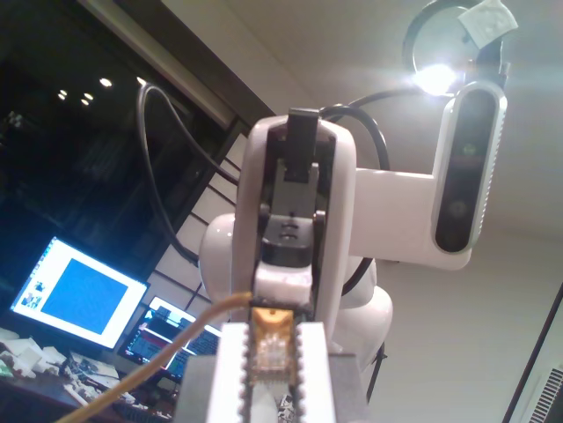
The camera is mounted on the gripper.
Which is nearer in depth, the spot at pixel (382, 28) or the spot at pixel (346, 90)? Reply in plain English. -> The spot at pixel (382, 28) is closer to the camera.
How far from the camera would you say the spot at pixel (206, 64) is? Reply in plain English. -> It's roughly 3.03 m from the lens.
Which has the larger depth value, the spot at pixel (55, 270) or the spot at pixel (125, 78)? Reply in plain English. -> It's the spot at pixel (125, 78).
What's the z-distance of the spot at pixel (281, 13) from the camera? Reply in plain English. -> 2.72 m from the camera.
Measure the spot at pixel (55, 270) to the spot at pixel (206, 64), straight line. Reply in plain English. -> Estimated: 1.50 m.
